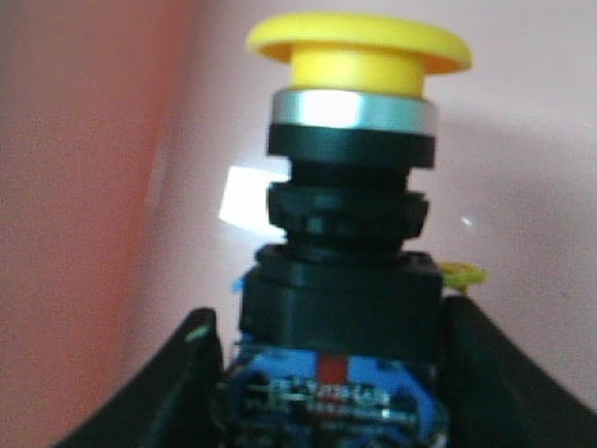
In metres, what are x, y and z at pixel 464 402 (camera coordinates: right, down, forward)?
(0.024, 0.025, 0.099)

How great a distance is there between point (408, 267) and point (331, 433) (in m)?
0.026

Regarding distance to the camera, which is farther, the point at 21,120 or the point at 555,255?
the point at 555,255

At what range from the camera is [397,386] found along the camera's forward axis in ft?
0.327

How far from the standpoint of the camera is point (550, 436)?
75mm

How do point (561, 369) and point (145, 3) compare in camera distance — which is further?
point (561, 369)

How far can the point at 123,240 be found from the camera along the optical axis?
206mm

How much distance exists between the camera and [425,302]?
10.1 cm

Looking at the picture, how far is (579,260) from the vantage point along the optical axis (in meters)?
0.219

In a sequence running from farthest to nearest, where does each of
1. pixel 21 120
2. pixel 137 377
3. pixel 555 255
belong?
pixel 555 255, pixel 21 120, pixel 137 377

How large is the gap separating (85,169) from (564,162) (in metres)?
0.146

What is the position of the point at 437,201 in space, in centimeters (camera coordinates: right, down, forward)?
(4.6, -0.8, 22.4)

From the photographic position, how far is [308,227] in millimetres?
102

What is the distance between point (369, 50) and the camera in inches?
3.92

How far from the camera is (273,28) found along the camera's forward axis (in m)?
0.101

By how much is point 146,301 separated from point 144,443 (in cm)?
16.1

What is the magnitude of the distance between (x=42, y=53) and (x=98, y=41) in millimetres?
20

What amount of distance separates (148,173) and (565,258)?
0.441 ft

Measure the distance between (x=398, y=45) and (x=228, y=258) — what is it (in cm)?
14.7

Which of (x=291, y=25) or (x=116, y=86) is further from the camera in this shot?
(x=116, y=86)

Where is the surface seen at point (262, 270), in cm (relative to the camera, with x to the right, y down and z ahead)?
(-0.5, 0.7, 10.5)

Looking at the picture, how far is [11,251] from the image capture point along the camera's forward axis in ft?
0.507

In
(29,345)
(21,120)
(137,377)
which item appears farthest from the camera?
(29,345)
